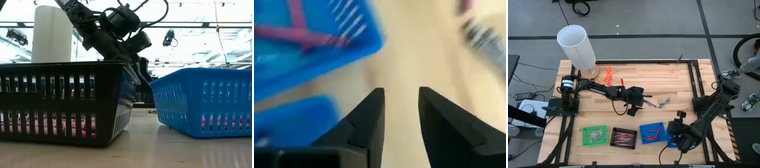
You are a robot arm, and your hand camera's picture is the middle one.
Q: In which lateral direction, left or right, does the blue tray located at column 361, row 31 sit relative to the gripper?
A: left
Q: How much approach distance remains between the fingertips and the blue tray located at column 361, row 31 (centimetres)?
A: approx. 6.7 cm
